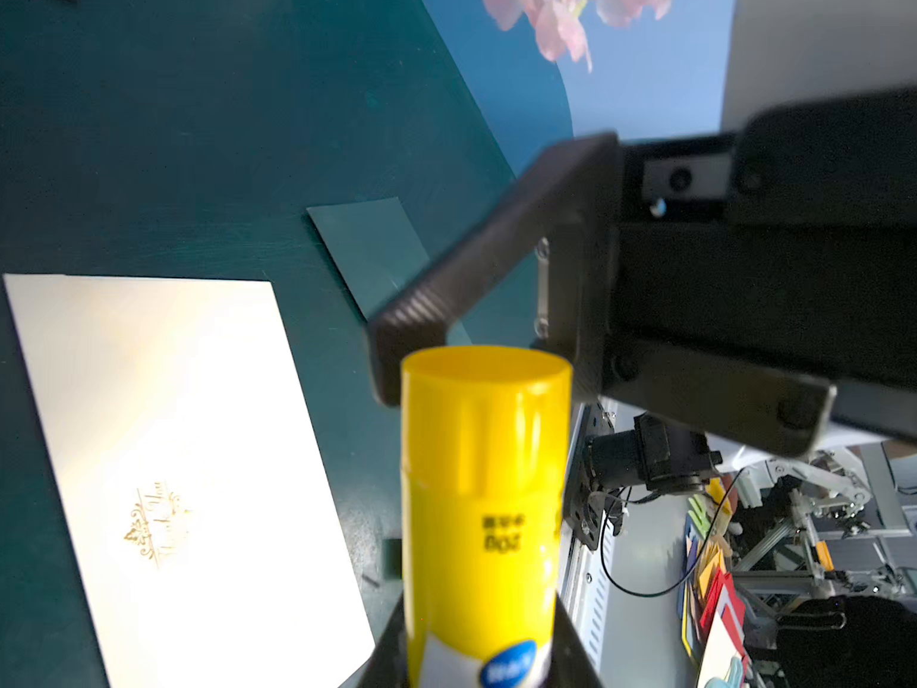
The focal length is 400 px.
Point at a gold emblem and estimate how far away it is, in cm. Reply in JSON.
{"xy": [157, 533], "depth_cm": 17.3}
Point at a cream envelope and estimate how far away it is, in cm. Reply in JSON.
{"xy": [209, 545], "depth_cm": 18.5}
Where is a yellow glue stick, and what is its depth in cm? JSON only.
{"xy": [487, 399], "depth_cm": 5.7}
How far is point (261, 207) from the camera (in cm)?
25.3
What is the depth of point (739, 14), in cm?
8.6
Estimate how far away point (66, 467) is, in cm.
15.8
